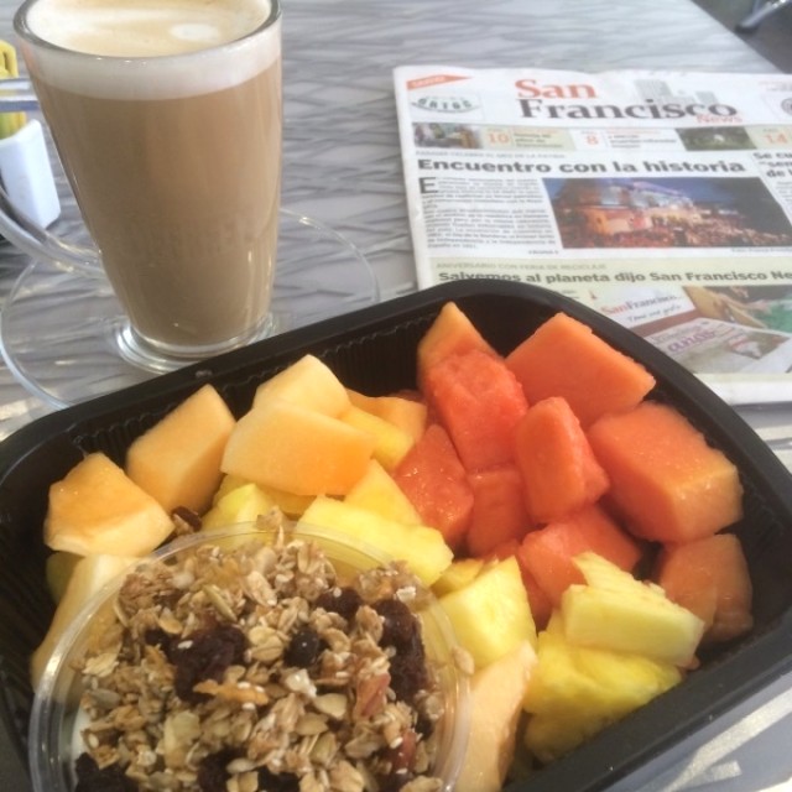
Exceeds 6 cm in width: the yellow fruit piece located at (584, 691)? Nope.
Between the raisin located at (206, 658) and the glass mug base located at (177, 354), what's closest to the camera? The raisin.
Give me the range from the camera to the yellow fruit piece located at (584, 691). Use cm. 30.9 cm.
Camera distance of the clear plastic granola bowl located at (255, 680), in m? 0.284 m.
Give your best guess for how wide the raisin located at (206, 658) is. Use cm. 1.2 cm.
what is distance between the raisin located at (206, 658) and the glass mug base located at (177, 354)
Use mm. 161 mm.
